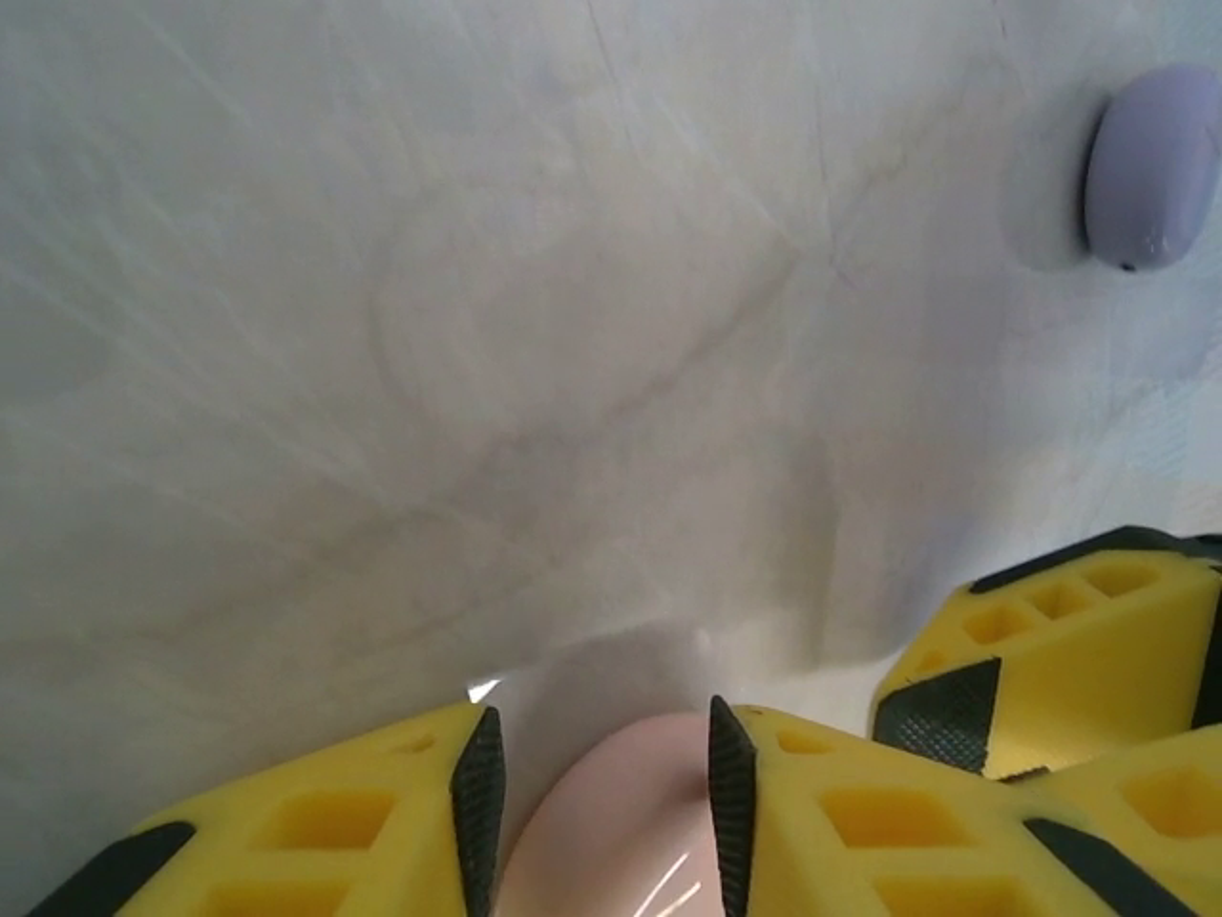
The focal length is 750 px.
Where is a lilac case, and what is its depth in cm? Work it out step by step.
Location: (1150, 165)
Edge pixels: (1150, 71), (1150, 268)
Size in pixels = 268 - 71 = 197 px
Actual size ≈ 4.6 cm
Depth = focal length * actual size / size in pixels = 750 * 4.6 / 197 = 17.5 cm
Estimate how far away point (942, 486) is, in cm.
16.9
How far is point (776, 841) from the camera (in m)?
0.064
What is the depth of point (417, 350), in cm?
7.8
